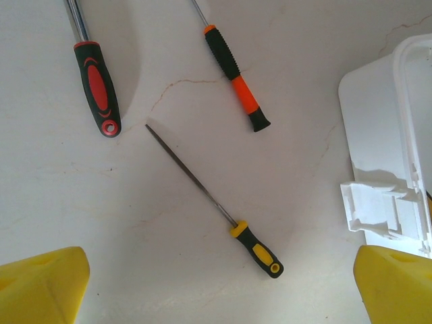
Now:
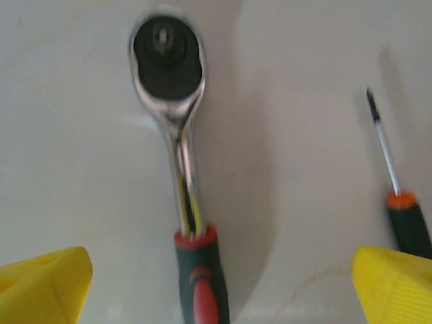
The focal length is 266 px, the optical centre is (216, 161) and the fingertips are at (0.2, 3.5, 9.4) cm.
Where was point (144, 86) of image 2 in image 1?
out of view
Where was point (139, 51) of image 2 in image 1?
out of view
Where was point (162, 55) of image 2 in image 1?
out of view
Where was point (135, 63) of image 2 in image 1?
out of view
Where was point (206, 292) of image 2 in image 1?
[95, 73]
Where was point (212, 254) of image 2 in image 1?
[97, 53]
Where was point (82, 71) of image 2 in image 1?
out of view
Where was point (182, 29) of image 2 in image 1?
out of view
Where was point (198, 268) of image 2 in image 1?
[88, 58]
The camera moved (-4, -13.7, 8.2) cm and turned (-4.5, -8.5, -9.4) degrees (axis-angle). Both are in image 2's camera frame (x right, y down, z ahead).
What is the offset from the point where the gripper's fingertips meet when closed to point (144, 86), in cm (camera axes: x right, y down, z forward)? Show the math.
Same point in image 1: out of view, so can't triangulate
Estimated depth ≈ 9.3 cm
Right of the camera = (x - centre x) * depth / focal length = (144 - 216) * 9.3 / 266 = -2.5 cm
Down from the camera = (y - centre y) * depth / focal length = (86 - 161) * 9.3 / 266 = -2.6 cm
From the fingertips = (right, down, depth) - fingertips = (-2.5, -2.6, 9.3) - (0.2, 3.5, 9.4) = (-2.7, -6.1, -0.1) cm
Between the fingers? no
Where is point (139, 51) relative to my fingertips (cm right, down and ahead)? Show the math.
Same point in image 1: out of view, so can't triangulate
Estimated depth ≈ 9.2 cm
Right of the camera = (x - centre x) * depth / focal length = (139 - 216) * 9.2 / 266 = -2.7 cm
Down from the camera = (y - centre y) * depth / focal length = (51 - 161) * 9.2 / 266 = -3.8 cm
From the fingertips = (right, down, depth) - fingertips = (-2.7, -3.8, 9.2) - (0.2, 3.5, 9.4) = (-2.9, -7.3, -0.2) cm
Between the fingers? no
